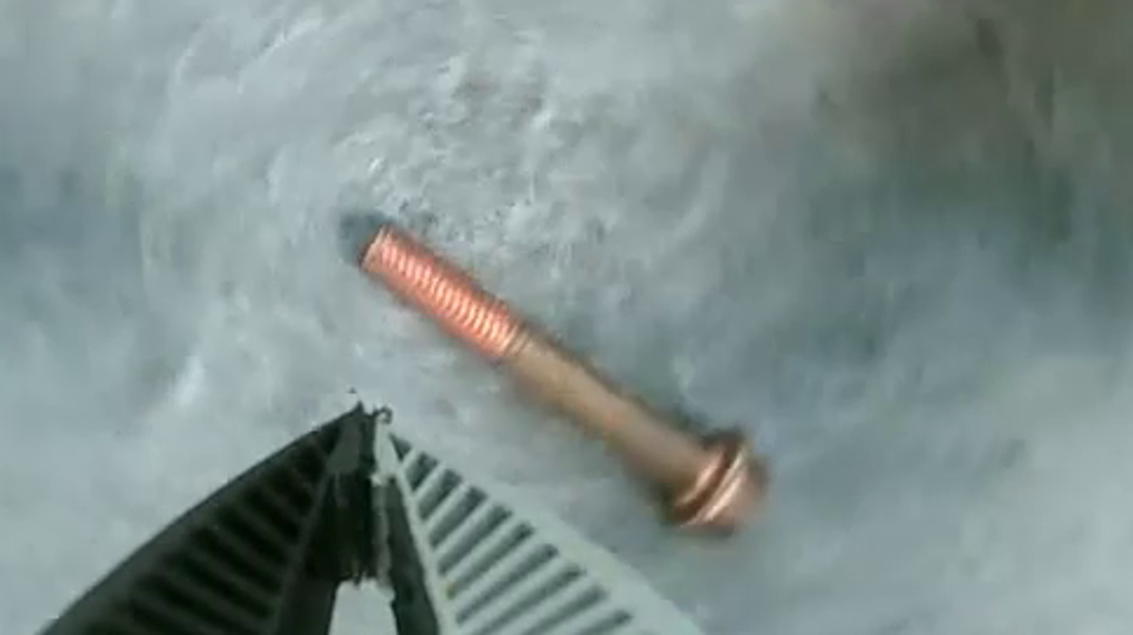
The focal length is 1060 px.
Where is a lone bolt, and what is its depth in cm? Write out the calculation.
Location: (552, 376)
Endpoints: (359, 267), (752, 505)
Size in the image = √((752 - 359)² + (505 - 267)²) = 459 px
Real size ≈ 7.8 cm
Depth = focal length × real size / size in the image = 1060 × 7.8 / 459 = 18.0 cm
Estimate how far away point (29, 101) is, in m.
0.173
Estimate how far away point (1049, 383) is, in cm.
18.6
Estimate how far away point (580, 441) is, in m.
0.182
